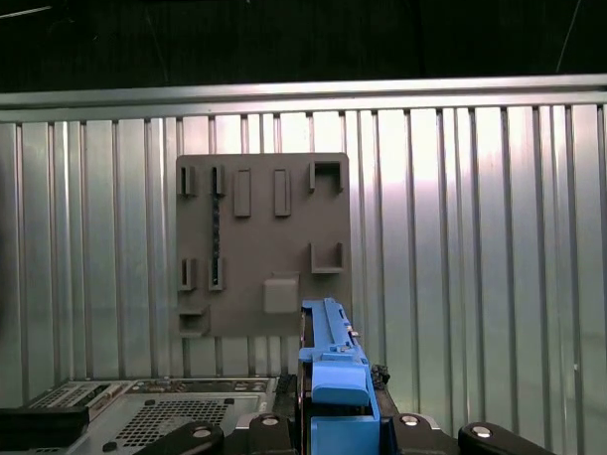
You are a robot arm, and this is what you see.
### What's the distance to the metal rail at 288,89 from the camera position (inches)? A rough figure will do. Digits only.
19

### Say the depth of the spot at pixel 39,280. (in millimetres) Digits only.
476

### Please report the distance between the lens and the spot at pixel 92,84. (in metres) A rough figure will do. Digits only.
1.27

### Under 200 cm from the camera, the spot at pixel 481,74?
Yes.

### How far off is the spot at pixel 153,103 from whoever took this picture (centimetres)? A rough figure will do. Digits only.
48

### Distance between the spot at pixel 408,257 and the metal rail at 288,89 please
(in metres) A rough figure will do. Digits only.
0.25

